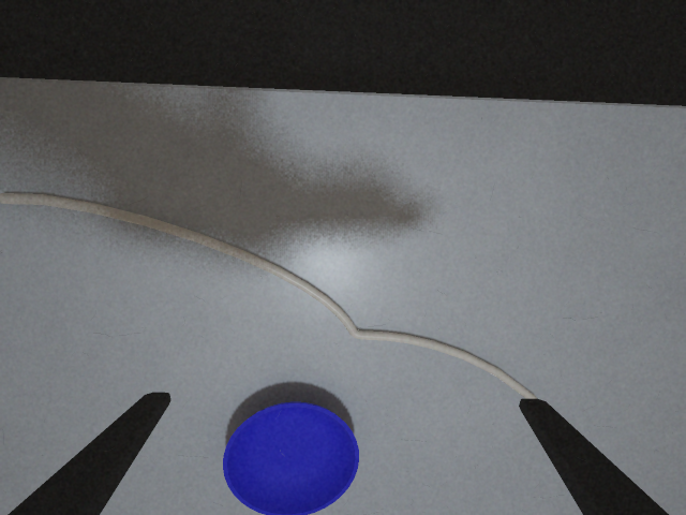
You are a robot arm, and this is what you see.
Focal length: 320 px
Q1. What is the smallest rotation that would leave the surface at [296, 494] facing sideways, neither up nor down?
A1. 46 degrees.

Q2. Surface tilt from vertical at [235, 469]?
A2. 34 degrees.

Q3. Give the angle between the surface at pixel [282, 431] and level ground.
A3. 0 degrees.

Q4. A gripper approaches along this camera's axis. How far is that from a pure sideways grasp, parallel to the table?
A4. 76 degrees.

